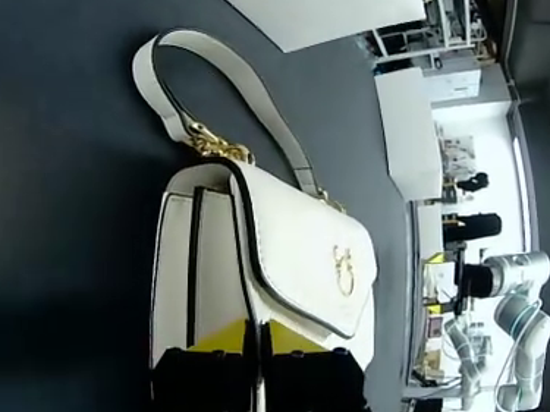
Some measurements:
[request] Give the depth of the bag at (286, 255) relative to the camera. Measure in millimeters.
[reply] approx. 132 mm
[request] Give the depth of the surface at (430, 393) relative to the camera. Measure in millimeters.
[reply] approx. 1832 mm
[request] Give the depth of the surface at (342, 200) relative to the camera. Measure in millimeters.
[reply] approx. 410 mm
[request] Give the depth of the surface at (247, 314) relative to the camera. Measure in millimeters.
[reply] approx. 119 mm
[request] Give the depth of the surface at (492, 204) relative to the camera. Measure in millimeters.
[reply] approx. 4052 mm
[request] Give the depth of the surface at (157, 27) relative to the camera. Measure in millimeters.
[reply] approx. 154 mm
